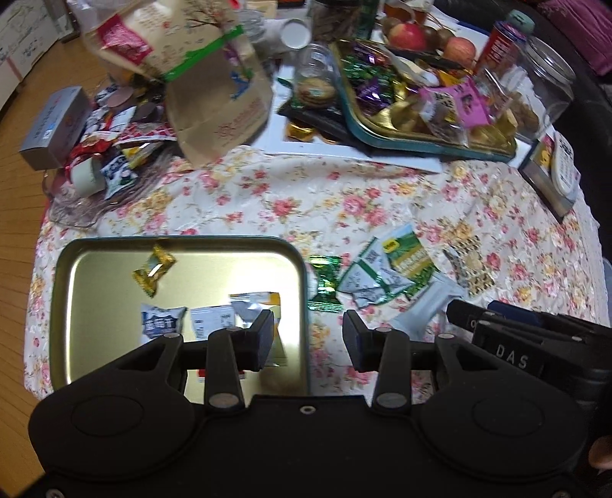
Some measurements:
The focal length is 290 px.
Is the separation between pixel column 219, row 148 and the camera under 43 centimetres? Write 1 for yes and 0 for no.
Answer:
1
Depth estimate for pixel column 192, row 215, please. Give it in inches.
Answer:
12.1 inches.
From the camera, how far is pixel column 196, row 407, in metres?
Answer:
0.057 metres.
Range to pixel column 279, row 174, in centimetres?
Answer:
31.3 centimetres.
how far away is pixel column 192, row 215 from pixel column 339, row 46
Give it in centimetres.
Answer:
30.7 centimetres.
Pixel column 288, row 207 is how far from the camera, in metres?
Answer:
0.323 metres.
